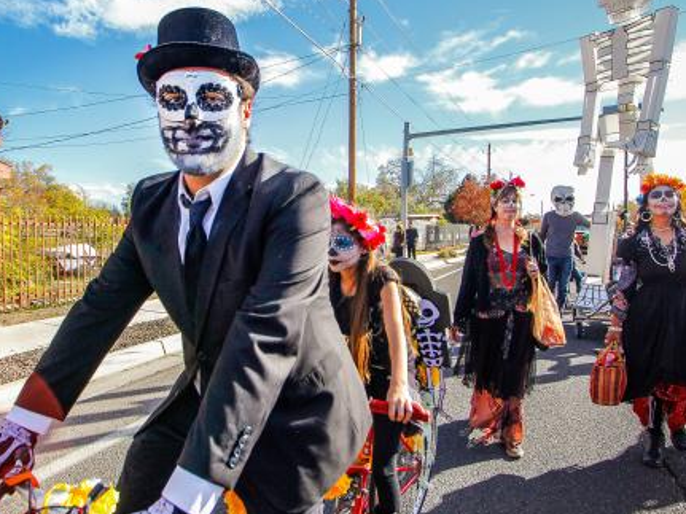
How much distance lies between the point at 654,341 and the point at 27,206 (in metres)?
40.7

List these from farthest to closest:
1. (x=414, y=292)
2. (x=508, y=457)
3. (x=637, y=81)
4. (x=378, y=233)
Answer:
1. (x=637, y=81)
2. (x=508, y=457)
3. (x=414, y=292)
4. (x=378, y=233)

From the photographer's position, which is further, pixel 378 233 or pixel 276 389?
pixel 378 233

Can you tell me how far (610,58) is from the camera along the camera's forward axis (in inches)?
369

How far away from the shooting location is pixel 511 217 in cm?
403

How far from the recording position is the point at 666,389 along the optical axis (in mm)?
3963

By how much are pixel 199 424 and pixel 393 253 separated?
61.9 ft

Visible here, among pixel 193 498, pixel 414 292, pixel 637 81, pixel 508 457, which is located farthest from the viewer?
pixel 637 81

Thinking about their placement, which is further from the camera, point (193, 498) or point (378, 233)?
point (378, 233)

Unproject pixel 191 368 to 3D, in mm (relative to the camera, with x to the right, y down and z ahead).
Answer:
(-429, 316, 1462)

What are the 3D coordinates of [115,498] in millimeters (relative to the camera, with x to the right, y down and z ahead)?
(-698, 742, 1575)

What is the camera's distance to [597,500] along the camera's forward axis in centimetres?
324

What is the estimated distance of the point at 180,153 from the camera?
1455mm

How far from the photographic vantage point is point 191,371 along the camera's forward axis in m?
1.47

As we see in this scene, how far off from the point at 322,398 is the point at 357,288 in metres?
1.20

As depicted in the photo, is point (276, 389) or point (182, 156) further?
point (182, 156)

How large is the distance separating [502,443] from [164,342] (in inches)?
189

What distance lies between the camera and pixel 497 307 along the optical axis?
4.04 metres

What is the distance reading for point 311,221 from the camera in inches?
53.5

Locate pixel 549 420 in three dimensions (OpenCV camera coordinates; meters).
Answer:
(1.82, 1.44, 4.59)

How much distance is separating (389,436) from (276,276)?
4.54 feet

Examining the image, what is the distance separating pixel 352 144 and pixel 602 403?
16.1m

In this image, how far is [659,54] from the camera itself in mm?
8494
